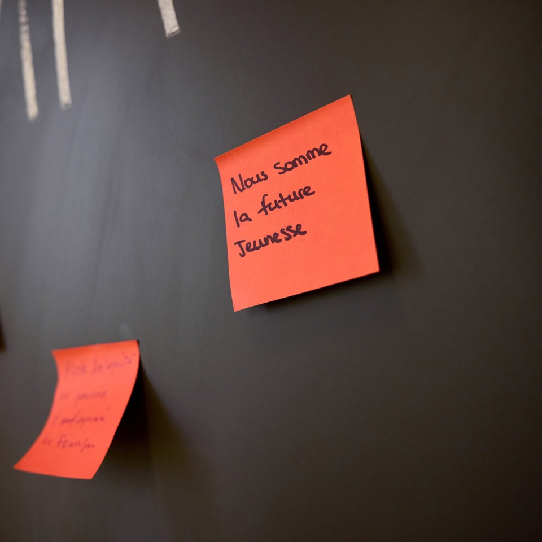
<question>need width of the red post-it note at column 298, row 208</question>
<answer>My estimate is 6.8 cm.</answer>
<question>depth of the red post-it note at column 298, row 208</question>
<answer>It's about 26.3 cm away.</answer>
